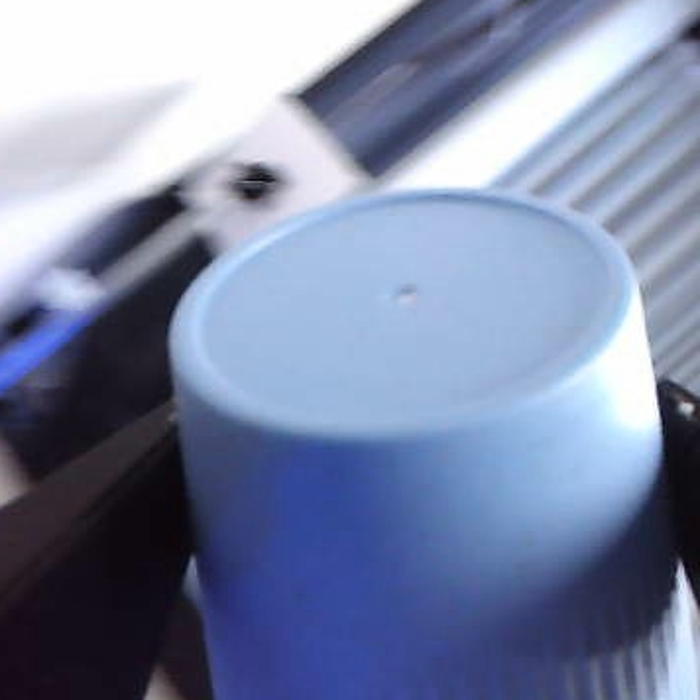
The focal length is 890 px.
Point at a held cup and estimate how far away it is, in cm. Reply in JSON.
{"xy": [417, 411], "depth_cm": 8.9}
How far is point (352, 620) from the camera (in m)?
0.093
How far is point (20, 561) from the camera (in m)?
0.084
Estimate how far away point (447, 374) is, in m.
0.094
